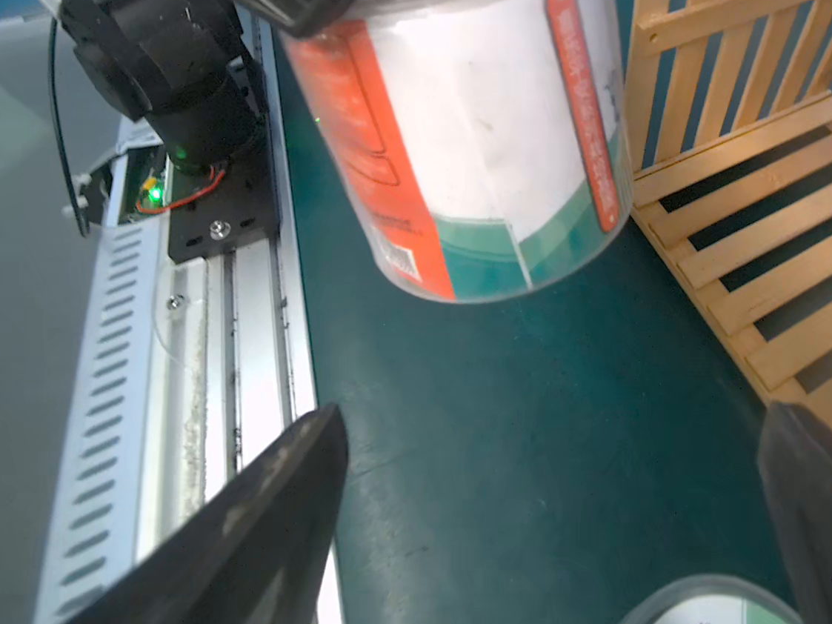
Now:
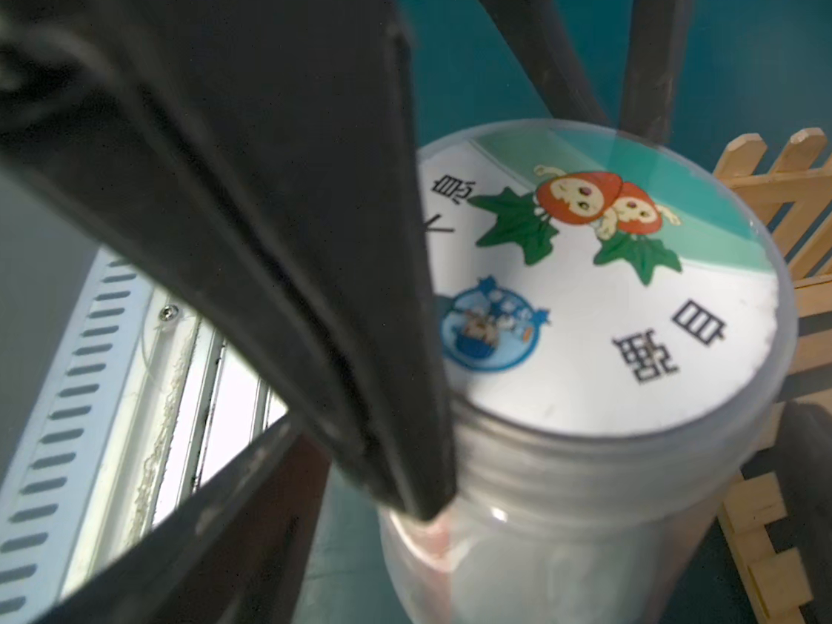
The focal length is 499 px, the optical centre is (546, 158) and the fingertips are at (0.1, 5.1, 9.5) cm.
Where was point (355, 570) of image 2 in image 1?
[398, 458]
